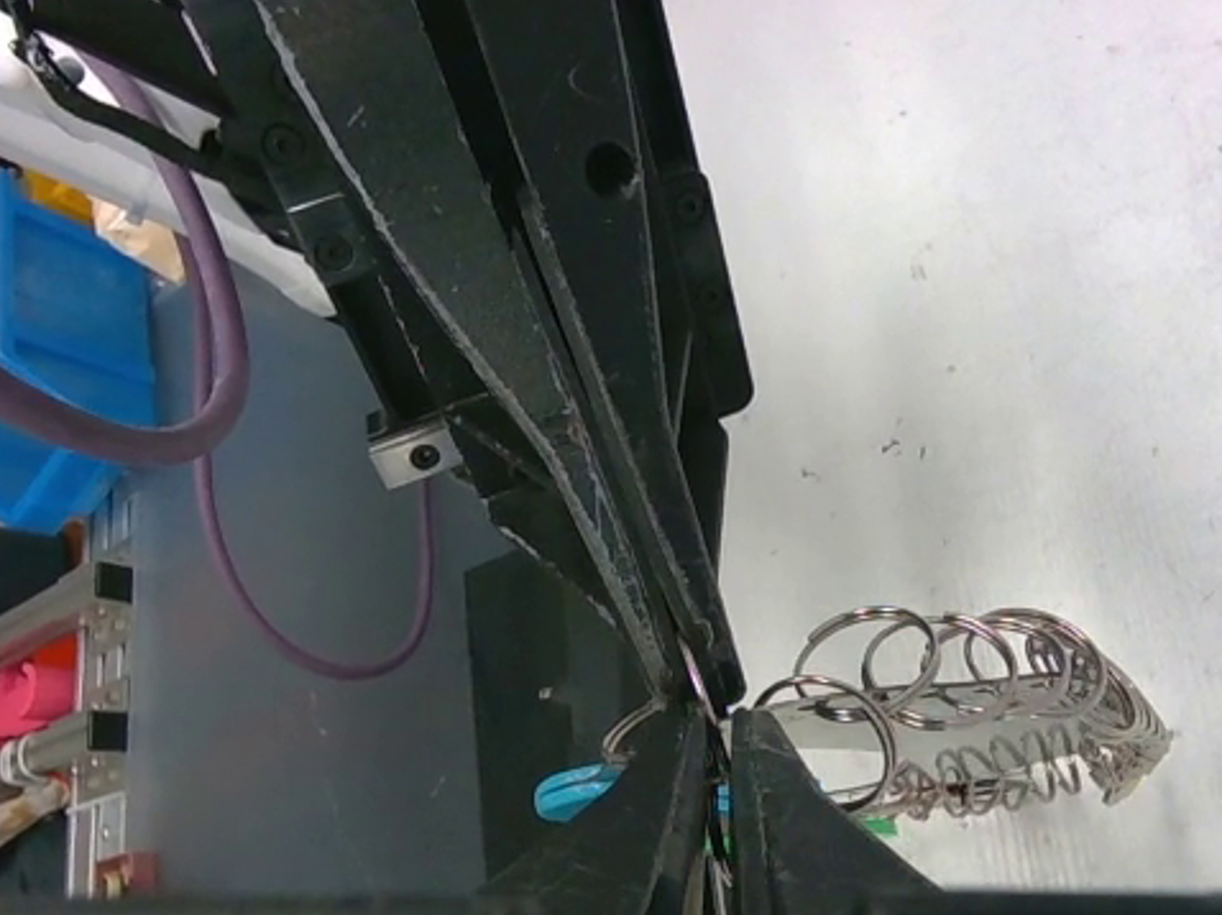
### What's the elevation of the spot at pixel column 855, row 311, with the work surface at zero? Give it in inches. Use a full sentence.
The spot at pixel column 855, row 311 is 0.0 inches above the work surface.

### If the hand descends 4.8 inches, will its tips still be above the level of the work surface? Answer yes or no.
Yes

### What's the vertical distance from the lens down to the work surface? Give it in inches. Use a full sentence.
The camera is 15.7 inches above the work surface.

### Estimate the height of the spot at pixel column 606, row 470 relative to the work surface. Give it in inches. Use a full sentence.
The spot at pixel column 606, row 470 is 11.4 inches above the work surface.

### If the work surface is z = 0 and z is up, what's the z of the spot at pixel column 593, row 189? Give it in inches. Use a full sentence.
Relative to the work surface, the height of the spot at pixel column 593, row 189 is 11.7 inches.

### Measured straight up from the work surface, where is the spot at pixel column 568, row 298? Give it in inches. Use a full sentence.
The spot at pixel column 568, row 298 is 11.7 inches above the work surface.

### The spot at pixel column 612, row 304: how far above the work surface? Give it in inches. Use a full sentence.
The spot at pixel column 612, row 304 is 11.6 inches above the work surface.

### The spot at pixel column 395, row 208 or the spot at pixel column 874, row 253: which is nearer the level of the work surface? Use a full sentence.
Of the spot at pixel column 395, row 208 and the spot at pixel column 874, row 253, the spot at pixel column 874, row 253 is lower.

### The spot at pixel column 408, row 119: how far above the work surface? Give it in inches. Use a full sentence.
Relative to the work surface, the height of the spot at pixel column 408, row 119 is 12.6 inches.

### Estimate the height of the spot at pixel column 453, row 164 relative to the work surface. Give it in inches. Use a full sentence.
The spot at pixel column 453, row 164 is 12.3 inches above the work surface.

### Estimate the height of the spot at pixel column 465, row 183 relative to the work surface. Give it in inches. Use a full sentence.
Relative to the work surface, the height of the spot at pixel column 465, row 183 is 12.2 inches.

